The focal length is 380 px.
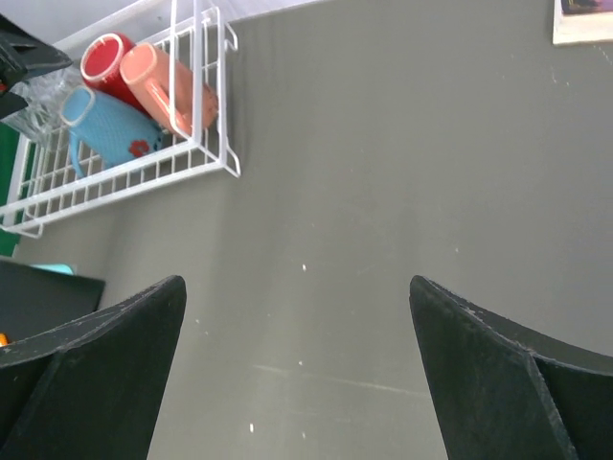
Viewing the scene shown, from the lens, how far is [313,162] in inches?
18.74

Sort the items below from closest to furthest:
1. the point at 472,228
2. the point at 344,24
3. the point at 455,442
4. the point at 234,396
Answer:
the point at 455,442
the point at 472,228
the point at 234,396
the point at 344,24

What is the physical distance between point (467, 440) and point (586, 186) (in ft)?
1.174

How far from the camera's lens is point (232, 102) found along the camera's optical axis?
558mm

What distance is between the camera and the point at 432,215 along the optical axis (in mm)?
403

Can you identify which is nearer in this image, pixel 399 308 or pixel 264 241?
pixel 399 308

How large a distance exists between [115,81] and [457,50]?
16.87 inches

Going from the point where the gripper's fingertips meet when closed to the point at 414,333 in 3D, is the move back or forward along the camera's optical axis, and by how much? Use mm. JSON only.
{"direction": "forward", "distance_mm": 227}

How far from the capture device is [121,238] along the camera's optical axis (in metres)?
0.563

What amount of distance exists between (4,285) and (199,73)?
499 millimetres

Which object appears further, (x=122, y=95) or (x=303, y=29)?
(x=303, y=29)

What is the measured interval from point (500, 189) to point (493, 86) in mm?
124

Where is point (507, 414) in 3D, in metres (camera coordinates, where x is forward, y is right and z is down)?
(0.080, 0.043, 0.039)

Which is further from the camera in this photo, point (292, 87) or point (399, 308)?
point (292, 87)

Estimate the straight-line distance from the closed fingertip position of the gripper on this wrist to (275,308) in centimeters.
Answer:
30.0

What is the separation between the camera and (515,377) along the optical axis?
0.077 metres

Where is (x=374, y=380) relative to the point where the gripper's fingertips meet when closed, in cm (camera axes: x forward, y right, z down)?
(22.9, 7.3, 12.9)

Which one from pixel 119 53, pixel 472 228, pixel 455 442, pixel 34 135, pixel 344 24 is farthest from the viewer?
pixel 34 135

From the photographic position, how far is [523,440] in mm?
75

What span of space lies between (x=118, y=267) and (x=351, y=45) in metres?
0.457

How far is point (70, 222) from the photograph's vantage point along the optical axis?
0.616 metres

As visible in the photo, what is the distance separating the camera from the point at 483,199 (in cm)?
38.8

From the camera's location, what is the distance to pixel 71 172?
0.622 metres

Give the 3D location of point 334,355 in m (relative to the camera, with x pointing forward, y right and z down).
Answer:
(0.399, 0.030, 0.130)

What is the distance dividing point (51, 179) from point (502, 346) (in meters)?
0.743

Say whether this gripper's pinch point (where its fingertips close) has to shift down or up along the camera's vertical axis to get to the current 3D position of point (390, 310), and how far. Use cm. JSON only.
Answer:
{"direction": "down", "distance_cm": 6.0}

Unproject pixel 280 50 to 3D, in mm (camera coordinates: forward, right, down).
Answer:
(552, -39, -270)
